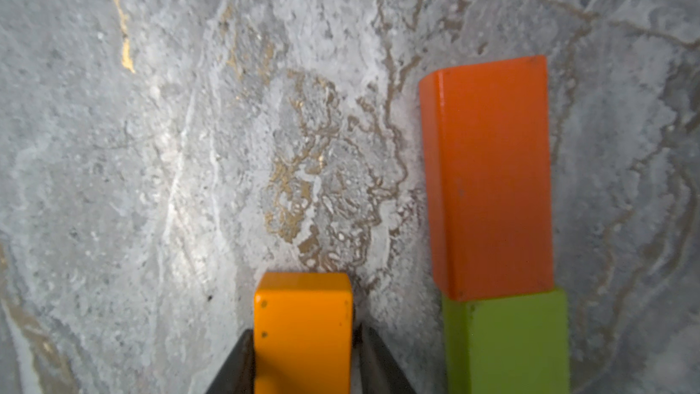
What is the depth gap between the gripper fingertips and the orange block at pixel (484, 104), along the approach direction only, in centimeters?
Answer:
~1.2 cm
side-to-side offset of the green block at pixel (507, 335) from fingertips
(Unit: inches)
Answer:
right 2.2 in
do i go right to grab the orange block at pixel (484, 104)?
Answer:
yes
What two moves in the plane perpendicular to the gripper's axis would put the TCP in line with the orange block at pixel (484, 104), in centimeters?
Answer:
right 4.4 cm / up 7.2 cm
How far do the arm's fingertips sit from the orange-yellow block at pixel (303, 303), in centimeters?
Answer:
~2.5 cm
